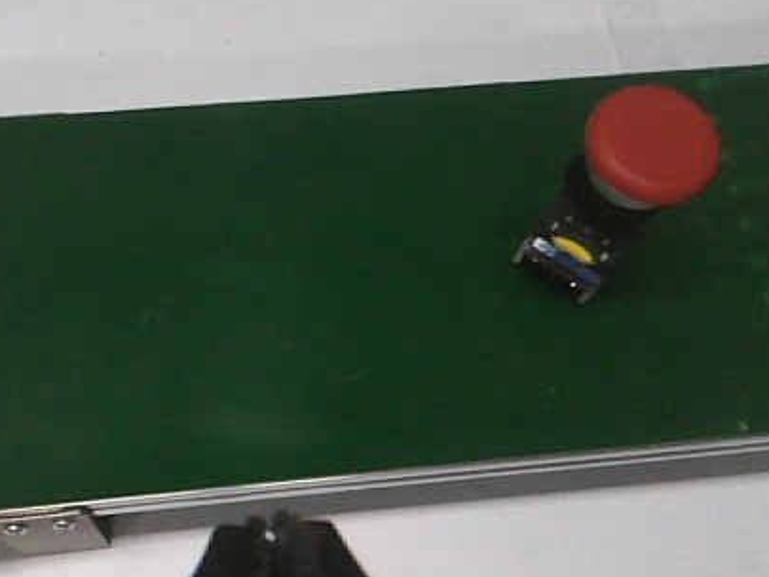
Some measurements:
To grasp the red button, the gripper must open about 1.4 in.
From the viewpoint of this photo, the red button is 10.4 in away.
